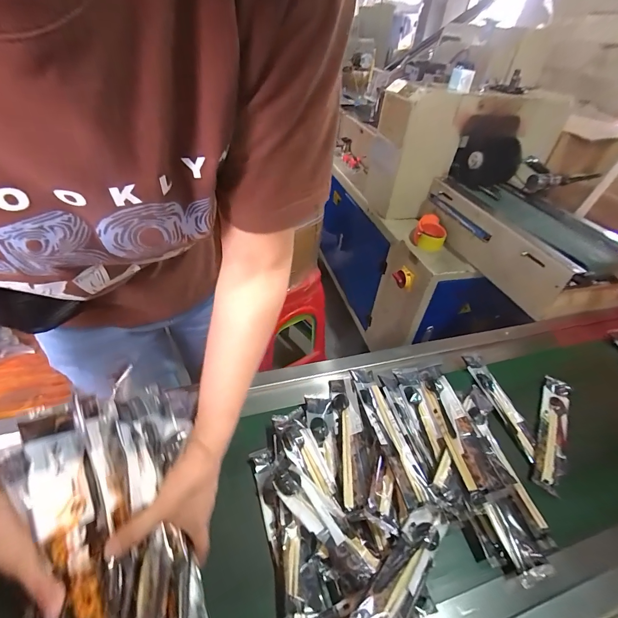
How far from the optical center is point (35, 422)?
0.334 metres

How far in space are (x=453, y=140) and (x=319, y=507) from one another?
3.605ft

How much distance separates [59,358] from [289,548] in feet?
1.372

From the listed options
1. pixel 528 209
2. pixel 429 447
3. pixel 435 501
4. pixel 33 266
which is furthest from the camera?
pixel 528 209

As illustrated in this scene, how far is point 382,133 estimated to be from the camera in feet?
3.728

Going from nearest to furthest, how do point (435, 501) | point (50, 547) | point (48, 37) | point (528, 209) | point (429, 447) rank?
point (48, 37)
point (50, 547)
point (435, 501)
point (429, 447)
point (528, 209)

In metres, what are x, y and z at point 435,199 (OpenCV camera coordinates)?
(0.428, -0.369, 1.124)

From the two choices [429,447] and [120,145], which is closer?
[120,145]

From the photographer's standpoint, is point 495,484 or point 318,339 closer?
point 495,484

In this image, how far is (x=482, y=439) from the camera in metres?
0.519

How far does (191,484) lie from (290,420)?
0.208 metres

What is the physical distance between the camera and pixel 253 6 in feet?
0.566

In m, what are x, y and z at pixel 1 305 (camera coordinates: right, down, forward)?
(-0.342, -0.004, 0.369)

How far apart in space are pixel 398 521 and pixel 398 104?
1121mm

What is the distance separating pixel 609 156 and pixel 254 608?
1.491 m

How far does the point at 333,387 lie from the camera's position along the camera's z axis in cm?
61.8

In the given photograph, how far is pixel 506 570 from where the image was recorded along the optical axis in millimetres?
423

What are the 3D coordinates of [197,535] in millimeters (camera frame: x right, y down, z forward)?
(-119, 242, 355)

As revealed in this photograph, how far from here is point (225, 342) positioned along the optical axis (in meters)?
0.356

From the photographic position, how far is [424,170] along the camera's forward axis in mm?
1112

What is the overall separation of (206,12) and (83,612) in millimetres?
464

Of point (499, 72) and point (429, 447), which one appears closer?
point (429, 447)

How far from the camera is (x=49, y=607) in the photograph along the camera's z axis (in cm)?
28.6
